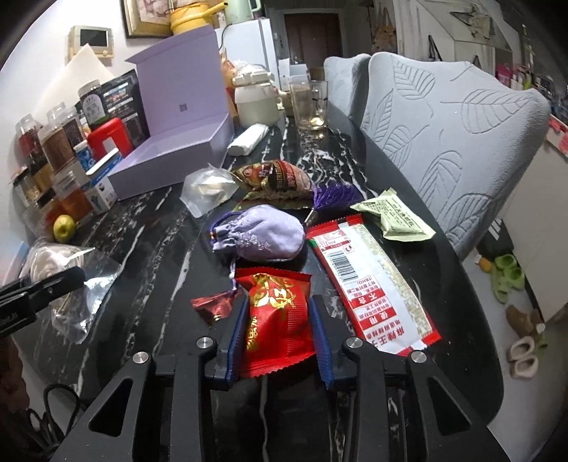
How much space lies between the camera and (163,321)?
0.158 metres

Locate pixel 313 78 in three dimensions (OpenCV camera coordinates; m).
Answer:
(0.152, -0.728, 0.766)

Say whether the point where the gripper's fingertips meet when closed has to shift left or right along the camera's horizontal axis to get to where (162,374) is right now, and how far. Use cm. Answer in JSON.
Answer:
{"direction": "left", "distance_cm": 4.2}

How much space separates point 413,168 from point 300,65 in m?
0.711

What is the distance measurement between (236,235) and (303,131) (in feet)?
1.158

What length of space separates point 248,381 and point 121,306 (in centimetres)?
14.9

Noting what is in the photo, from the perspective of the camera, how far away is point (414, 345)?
0.114m

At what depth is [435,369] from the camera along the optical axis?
0.169 feet

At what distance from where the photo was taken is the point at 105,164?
302 millimetres

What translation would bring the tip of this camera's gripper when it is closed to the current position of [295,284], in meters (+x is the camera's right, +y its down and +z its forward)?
(0.008, -0.013, -0.007)

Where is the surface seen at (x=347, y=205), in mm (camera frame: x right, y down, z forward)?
(70, -38, 218)

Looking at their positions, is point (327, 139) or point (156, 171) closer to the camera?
point (156, 171)

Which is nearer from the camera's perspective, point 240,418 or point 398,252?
point 240,418

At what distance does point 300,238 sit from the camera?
0.587ft

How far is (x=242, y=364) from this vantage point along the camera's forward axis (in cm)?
8.6

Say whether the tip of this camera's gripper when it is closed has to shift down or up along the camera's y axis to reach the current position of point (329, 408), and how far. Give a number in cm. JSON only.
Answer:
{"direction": "down", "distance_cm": 6.3}

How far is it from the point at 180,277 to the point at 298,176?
5.90 inches

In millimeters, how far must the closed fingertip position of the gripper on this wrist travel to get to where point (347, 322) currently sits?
51

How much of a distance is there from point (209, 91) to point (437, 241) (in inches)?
20.68

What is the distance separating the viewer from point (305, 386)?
0.377 ft

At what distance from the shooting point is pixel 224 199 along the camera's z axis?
25.8cm

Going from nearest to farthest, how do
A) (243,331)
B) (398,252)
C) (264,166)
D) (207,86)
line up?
1. (243,331)
2. (398,252)
3. (264,166)
4. (207,86)

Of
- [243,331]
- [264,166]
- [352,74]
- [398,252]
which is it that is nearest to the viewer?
[243,331]

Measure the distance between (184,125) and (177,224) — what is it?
1.141 ft

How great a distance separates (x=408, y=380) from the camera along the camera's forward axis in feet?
0.176

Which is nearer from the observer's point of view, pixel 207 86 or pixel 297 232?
pixel 297 232

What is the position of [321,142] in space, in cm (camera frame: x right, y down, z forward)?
(7.8, -18.5, 37.0)
